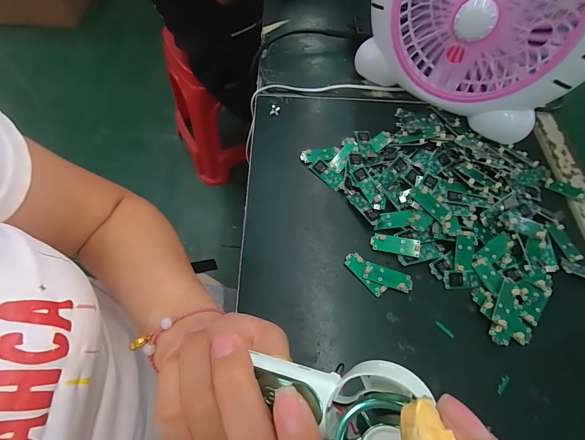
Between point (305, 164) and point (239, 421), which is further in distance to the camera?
point (305, 164)

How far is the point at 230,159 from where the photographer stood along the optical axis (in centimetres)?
118.6

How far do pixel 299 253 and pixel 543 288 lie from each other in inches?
10.01

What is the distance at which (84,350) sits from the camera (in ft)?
0.57

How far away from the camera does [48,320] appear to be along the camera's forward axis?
158 millimetres

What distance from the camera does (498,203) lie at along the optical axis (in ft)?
1.11

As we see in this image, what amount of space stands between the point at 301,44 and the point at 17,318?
502 mm

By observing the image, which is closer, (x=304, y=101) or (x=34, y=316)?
(x=34, y=316)

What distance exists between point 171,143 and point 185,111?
0.26 meters

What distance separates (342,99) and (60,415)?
0.44m

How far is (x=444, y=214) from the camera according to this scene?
334 millimetres

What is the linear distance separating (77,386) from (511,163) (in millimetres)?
475

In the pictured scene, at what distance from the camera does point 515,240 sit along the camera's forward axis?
33.4cm

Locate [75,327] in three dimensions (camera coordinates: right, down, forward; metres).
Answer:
(-0.121, 0.060, 0.170)

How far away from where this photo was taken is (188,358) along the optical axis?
5.37 inches

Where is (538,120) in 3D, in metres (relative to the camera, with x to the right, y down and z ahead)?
(0.346, -0.139, 0.428)

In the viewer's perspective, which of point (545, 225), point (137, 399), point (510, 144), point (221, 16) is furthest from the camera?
point (221, 16)

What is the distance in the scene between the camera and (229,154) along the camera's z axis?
117.7cm

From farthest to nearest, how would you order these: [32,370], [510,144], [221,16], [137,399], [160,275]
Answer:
[221,16] → [510,144] → [137,399] → [160,275] → [32,370]

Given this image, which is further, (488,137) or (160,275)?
(488,137)

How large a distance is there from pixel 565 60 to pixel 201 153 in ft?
3.54

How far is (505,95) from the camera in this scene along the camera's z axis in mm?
352

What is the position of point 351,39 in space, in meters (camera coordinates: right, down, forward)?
(0.092, -0.282, 0.479)
